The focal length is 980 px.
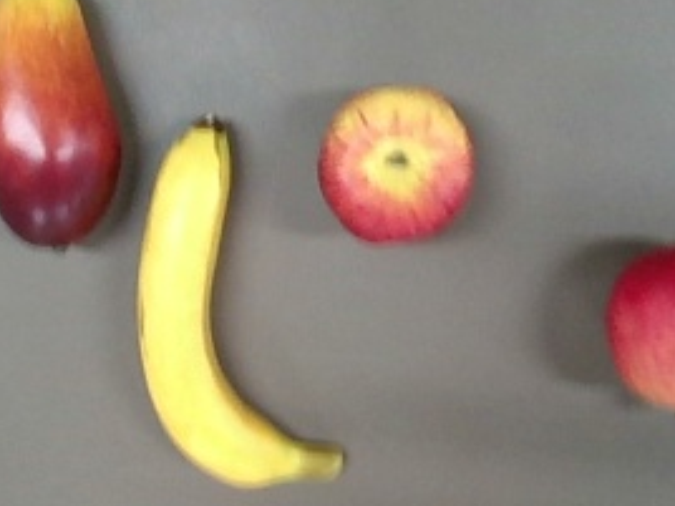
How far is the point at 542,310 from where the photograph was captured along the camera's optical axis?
0.507m

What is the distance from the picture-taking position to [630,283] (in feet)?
1.499

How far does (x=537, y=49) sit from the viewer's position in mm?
489

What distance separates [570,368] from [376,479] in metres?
0.118

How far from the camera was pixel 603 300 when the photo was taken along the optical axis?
50.6 centimetres

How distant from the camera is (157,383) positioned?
475 millimetres

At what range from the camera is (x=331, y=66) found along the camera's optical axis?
49.2 centimetres

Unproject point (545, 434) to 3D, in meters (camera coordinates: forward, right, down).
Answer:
(0.516, 0.110, 0.097)

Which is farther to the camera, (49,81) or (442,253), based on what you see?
(442,253)

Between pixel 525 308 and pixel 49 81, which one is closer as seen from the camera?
pixel 49 81

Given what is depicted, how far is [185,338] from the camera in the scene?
47.3 centimetres

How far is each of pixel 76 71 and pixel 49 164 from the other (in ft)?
0.145

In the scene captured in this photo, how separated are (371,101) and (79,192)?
0.141 metres

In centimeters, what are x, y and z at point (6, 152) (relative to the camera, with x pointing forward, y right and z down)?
(44.4, -15.0, -4.5)

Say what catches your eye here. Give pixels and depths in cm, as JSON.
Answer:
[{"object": "banana", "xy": [200, 326], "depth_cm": 47.6}, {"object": "apple", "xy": [399, 164], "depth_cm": 43.3}]

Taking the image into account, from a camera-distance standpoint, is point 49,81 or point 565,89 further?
point 565,89

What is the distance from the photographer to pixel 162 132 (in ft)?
1.630

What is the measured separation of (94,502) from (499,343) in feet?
0.778
